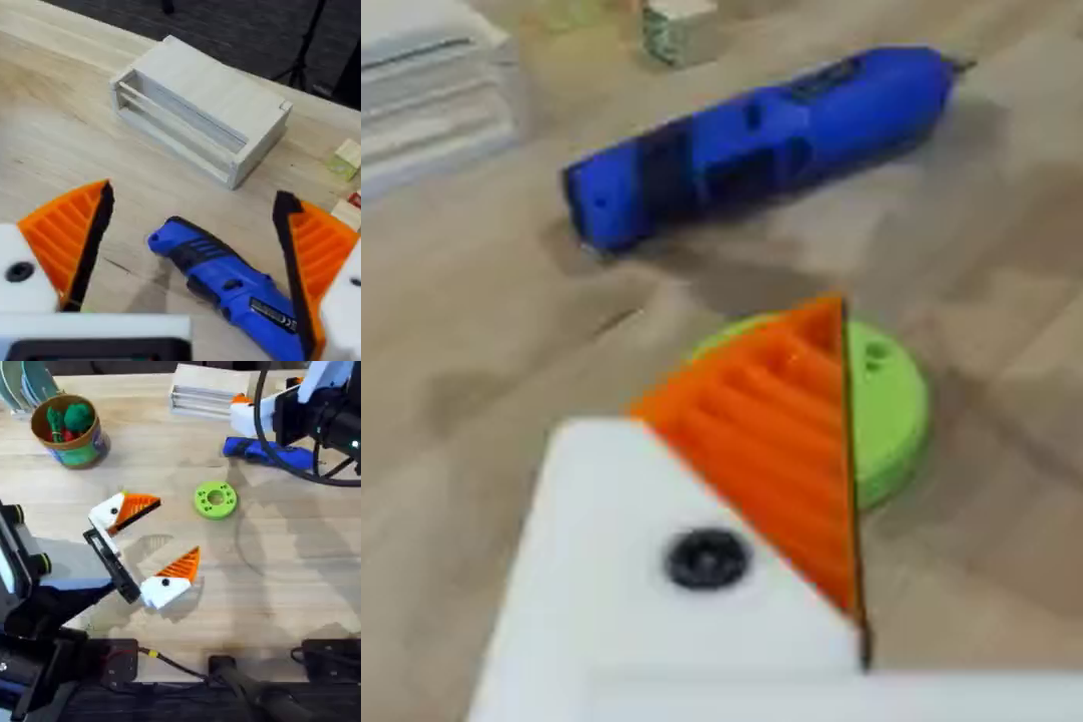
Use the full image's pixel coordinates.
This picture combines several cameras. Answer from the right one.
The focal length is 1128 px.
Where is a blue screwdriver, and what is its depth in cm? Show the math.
Position in the image: (758, 143)
Edges: (748, 94), (783, 193)
Size in the image = √((783 - 748)² + (193 - 94)²) = 105 px
Actual size ≈ 4.7 cm
Depth = focal length · actual size / size in the image = 1128 · 4.7 / 105 = 50.5 cm
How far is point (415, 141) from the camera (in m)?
0.53
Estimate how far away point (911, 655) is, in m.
0.33
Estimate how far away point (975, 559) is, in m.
0.36
